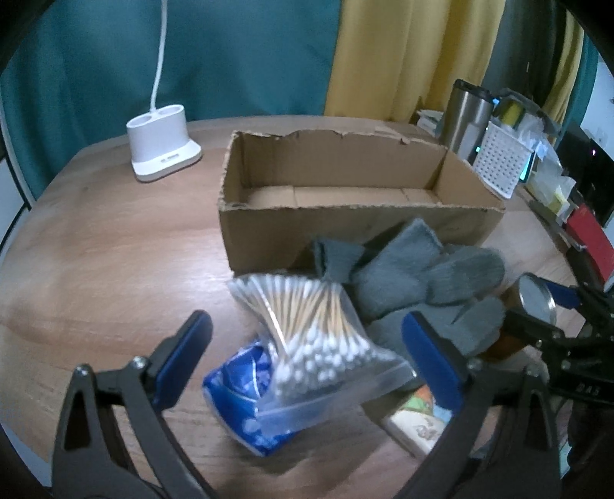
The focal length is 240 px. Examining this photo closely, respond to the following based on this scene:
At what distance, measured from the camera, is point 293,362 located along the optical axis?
9.5 centimetres

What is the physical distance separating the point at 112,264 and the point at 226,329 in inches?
5.35

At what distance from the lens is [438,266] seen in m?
0.139

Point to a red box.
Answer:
[591,238]

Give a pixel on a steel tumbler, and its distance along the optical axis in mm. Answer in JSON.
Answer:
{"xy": [466, 115], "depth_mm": 292}

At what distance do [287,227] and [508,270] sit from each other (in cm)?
26.4

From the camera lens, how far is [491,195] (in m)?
0.186

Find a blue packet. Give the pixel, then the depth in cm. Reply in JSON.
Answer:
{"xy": [238, 399], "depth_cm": 10.2}

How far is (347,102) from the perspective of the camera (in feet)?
1.465

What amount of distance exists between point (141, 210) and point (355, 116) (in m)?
0.481

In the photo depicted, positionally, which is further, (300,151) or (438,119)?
(438,119)

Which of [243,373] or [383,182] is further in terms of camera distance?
[383,182]

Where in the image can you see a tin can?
(533, 303)

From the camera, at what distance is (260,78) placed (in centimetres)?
36.8

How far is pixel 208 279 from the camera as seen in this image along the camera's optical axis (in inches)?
6.75

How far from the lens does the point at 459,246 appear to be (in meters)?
0.176

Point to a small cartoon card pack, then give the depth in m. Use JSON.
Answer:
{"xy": [418, 418], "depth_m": 0.096}

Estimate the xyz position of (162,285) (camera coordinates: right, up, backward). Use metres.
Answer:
(-0.115, -0.029, -0.162)

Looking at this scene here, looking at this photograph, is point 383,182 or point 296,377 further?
point 383,182

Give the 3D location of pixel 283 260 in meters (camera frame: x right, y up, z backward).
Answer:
(-0.017, -0.008, -0.175)

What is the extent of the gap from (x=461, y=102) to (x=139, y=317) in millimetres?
522

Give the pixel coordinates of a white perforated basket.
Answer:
[503,161]

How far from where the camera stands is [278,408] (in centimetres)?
8.4
